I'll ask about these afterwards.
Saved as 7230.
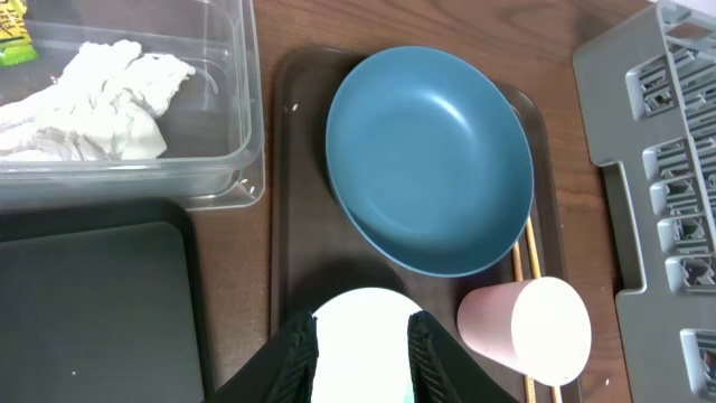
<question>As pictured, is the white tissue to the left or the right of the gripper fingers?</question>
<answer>Left</answer>
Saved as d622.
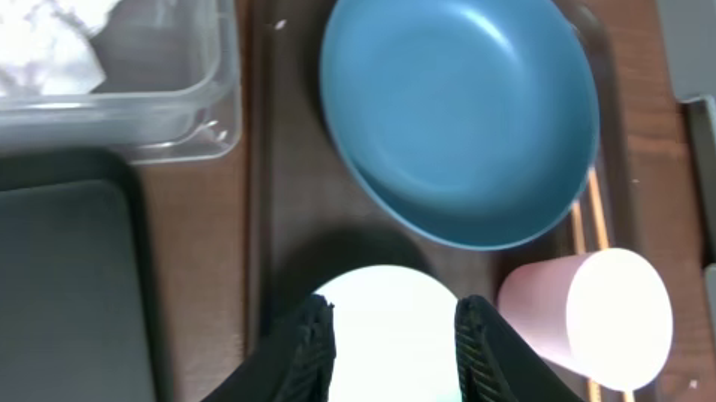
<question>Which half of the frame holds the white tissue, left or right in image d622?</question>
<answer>Left</answer>
